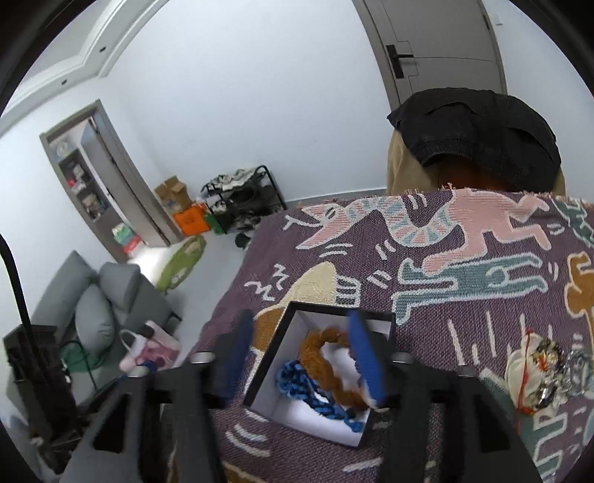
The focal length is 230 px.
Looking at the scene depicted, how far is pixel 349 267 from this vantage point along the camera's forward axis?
308mm

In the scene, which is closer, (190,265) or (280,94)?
(280,94)

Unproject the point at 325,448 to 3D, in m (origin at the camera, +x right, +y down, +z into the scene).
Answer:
(0.023, 0.176, 0.153)

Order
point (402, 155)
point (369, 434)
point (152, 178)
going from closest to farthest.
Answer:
point (369, 434) → point (402, 155) → point (152, 178)

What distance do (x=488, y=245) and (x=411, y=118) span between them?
35.5 centimetres

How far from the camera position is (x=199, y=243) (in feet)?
7.228

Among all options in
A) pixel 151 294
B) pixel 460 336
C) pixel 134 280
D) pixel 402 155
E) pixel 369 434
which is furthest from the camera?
pixel 151 294

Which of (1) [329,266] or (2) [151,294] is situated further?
(2) [151,294]

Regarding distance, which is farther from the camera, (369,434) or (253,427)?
(253,427)

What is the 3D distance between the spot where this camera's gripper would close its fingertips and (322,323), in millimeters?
105

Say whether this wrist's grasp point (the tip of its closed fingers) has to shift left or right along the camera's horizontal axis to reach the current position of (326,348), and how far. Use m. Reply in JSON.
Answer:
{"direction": "right", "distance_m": 0.027}

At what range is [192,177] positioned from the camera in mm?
1972

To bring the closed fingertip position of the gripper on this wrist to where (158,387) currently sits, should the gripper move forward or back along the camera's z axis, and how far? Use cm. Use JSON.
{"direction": "back", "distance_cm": 7.0}

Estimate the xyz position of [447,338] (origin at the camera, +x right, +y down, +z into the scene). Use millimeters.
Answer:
(149, 84, 188)

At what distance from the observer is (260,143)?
1.588 m

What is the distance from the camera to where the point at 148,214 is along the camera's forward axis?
2.206m

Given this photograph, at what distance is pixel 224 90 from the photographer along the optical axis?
129.9cm

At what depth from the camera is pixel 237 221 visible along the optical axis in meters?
1.967

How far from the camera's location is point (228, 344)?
8.4 cm

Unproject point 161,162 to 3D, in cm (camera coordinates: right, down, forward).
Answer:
(-143.3, -96.4, 190.0)

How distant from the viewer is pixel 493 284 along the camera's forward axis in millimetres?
199

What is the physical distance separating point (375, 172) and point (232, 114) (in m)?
1.156

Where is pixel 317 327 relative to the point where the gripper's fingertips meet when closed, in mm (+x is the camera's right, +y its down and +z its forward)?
(17, 41, 109)

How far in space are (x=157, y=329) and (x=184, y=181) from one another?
1.524 meters

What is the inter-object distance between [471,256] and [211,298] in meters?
1.575

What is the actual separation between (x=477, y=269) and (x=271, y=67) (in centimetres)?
160.9

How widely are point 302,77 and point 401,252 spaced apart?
1.438 metres
